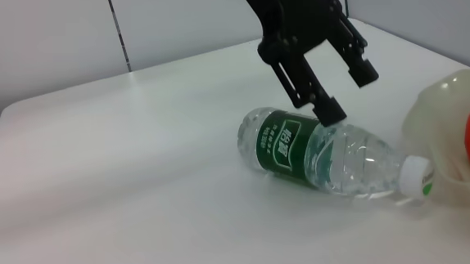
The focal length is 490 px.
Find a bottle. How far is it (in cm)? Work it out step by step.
Pixel: (341, 158)
Edge pixels: (239, 137), (432, 179)
Size in the image = sqrt((432 - 239)^2 + (179 - 137)^2) = 198 px
Real size: about 17.7 cm
Depth = focal length * real size / size in the image = 490 * 17.7 / 198 = 43.8 cm
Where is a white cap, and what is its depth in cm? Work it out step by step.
Pixel: (418, 172)
Edge pixels: (413, 198), (419, 157)
Size in the image = sqrt((419 - 413)^2 + (198 - 157)^2) = 41 px
Real size: about 3.2 cm
Depth = focal length * real size / size in the image = 490 * 3.2 / 41 = 38.2 cm
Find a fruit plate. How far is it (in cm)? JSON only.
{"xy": [434, 127], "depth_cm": 44.0}
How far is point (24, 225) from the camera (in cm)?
46.9
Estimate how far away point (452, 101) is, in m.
0.470
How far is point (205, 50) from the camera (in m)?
0.864
